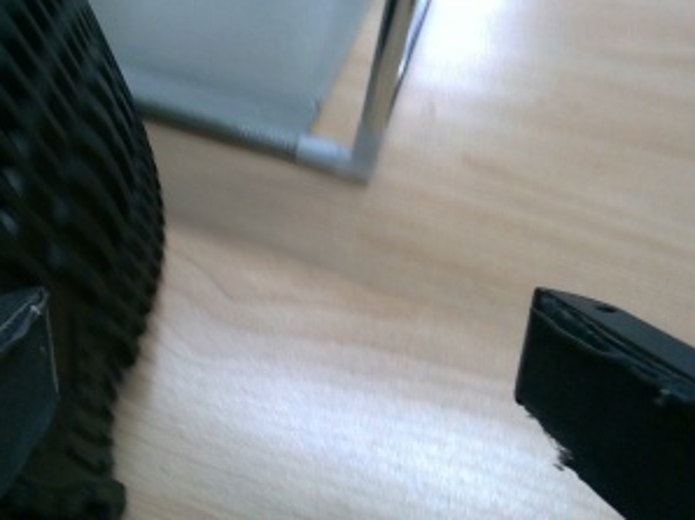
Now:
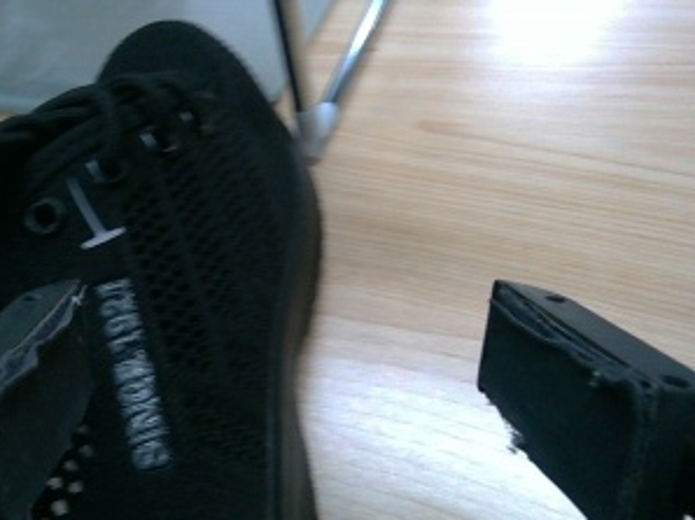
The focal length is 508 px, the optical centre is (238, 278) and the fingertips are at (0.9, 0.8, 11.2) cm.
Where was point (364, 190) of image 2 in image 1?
[415, 219]
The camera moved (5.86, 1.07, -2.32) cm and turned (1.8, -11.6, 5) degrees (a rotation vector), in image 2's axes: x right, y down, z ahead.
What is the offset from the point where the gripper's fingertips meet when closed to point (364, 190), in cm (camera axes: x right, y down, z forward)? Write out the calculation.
In image 1: (415, 219)
Lens distortion: small
With the camera's turn undone = (415, 219) rotated by (-1.8, 11.6, -5) degrees = (534, 209)
Disparity in x = 534 - 364 = 170 px
Pixels from centre = 534 - 238 = 296 px
Depth = (focal length · move right - pixels from centre · move ahead) / disparity = (508 · 5.86 - 296 · (-2.32)) / 170 = (2976.88 - (-686.72)) / 170 = 3663.6 / 170 = 21.6 cm
Right of the camera = (x - centre x) · depth / focal length = (364 - 238) · 21.6 / 508 = 5.4 cm
Down from the camera = (y - centre y) · depth / focal length = (190 - 278) · 21.6 / 508 = -3.7 cm
From the fingertips = (right, down, depth) - fingertips = (5.4, -3.7, 21.6) - (0.9, 0.8, 11.2) = (4.5, -4.5, 10.4) cm
Between the fingers? no
